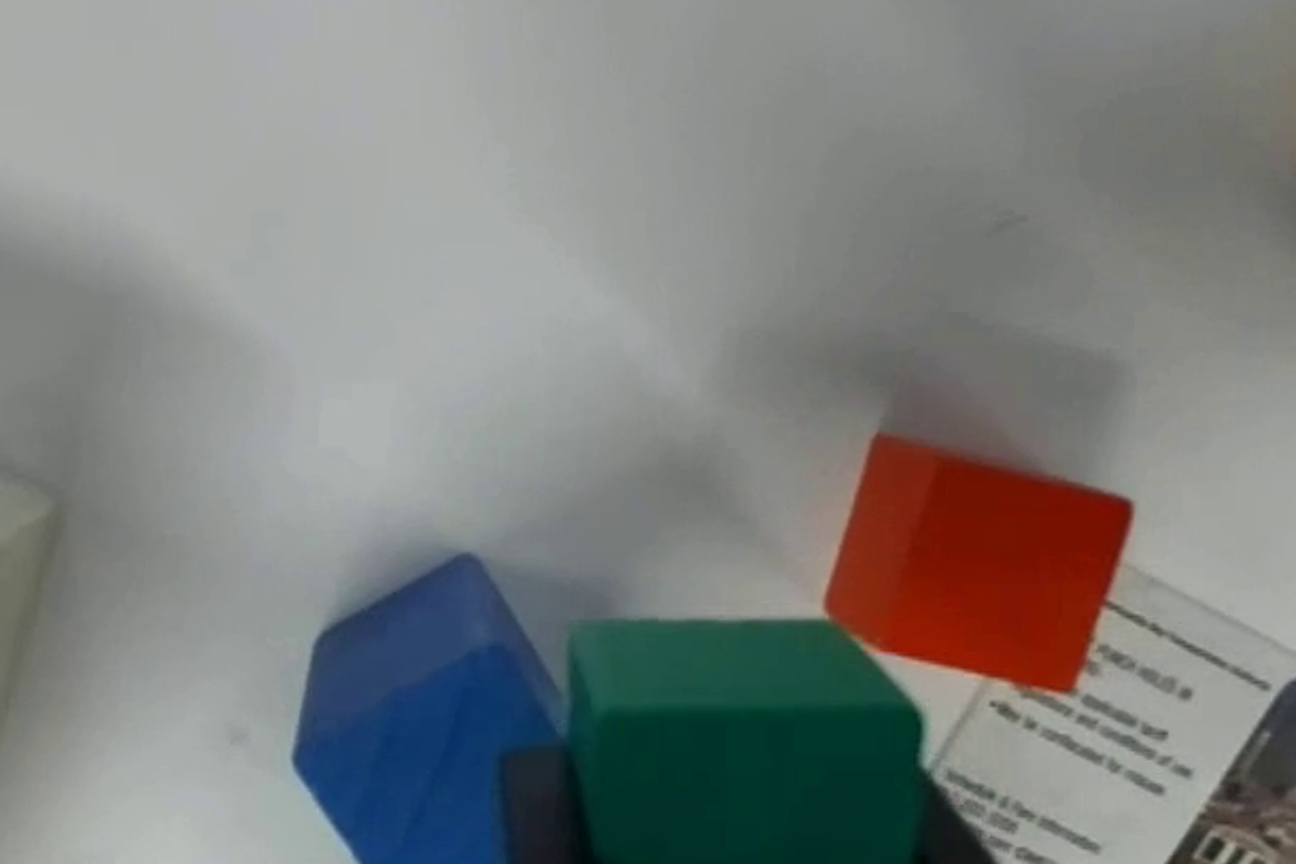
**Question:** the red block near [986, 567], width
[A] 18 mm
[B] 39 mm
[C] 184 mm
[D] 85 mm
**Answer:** B

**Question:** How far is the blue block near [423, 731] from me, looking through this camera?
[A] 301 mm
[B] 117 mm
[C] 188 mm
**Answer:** C

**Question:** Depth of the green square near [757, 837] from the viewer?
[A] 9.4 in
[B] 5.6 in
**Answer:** B

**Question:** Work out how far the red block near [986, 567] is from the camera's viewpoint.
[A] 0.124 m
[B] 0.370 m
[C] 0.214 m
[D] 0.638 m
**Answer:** C

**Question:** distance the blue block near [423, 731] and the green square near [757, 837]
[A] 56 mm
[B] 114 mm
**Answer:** A

